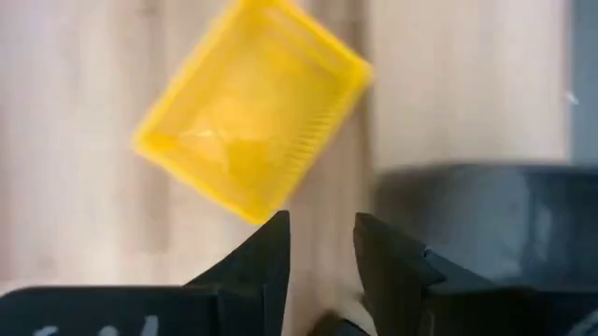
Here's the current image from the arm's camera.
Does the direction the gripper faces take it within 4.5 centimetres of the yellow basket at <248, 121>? No
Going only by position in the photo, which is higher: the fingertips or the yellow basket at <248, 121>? The yellow basket at <248, 121>
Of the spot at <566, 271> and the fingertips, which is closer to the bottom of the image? The spot at <566, 271>
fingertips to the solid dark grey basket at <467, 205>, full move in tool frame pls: 16.5 centimetres to the right, 8.8 centimetres down and 18.2 centimetres forward
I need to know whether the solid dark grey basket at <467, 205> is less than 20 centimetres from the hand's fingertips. No
